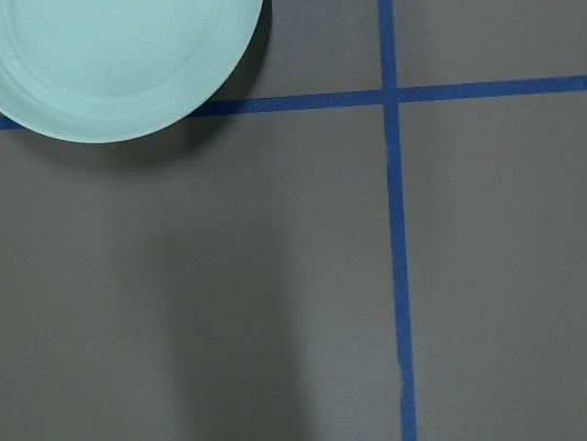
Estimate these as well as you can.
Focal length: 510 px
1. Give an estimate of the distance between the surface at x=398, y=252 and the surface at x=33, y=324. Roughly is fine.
Roughly 11 in.
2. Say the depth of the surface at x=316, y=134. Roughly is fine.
Roughly 14 in.
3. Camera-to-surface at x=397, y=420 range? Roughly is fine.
Roughly 14 in.
